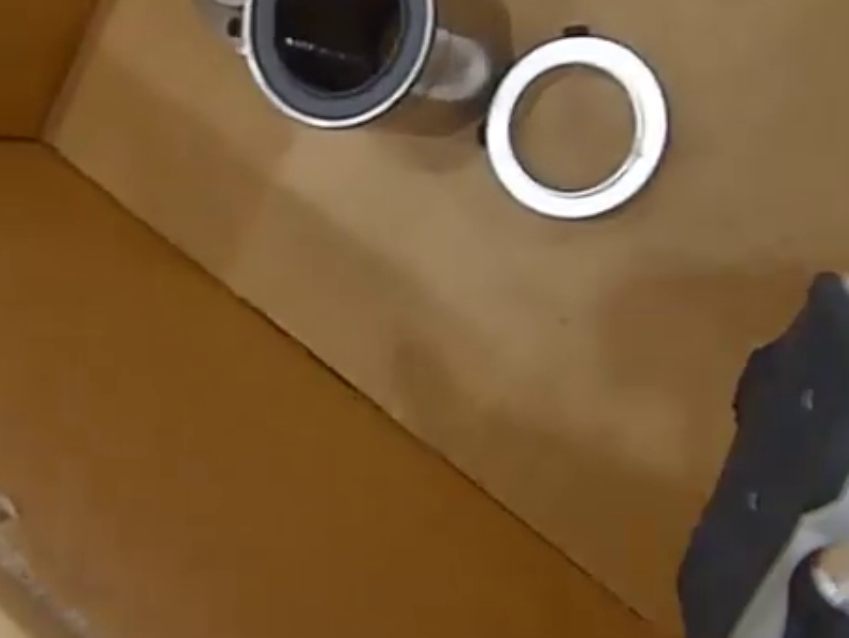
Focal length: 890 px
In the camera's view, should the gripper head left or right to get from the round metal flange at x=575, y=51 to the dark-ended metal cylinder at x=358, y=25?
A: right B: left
B

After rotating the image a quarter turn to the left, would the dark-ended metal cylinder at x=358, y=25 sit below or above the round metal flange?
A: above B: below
B

